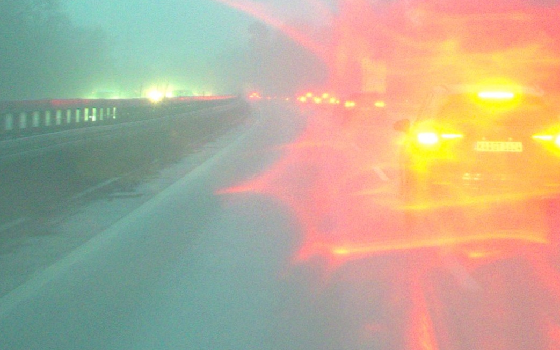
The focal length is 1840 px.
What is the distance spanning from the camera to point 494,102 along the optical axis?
1797 centimetres

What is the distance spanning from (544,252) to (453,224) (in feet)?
3.06

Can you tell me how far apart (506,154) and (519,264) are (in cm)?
108

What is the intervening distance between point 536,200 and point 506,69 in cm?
130

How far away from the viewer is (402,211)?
59.0 ft

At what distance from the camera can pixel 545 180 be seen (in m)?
17.9

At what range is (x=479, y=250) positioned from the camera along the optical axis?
17.9 meters

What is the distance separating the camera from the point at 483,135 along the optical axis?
17.9m

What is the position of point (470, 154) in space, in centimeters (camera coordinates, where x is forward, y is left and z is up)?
(1801, -186, 19)

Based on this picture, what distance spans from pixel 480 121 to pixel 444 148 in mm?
441

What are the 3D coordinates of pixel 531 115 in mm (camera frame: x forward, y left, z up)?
(17951, -2464, 581)

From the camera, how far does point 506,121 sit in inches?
705

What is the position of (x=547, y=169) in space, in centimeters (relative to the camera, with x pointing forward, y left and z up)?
(1794, -262, 6)

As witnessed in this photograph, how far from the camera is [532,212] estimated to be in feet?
58.6

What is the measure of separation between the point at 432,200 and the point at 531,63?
64.7 inches

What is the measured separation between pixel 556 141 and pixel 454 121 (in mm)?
1015

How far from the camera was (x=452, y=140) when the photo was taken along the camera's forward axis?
18023mm

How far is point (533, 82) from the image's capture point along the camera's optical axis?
58.9 ft
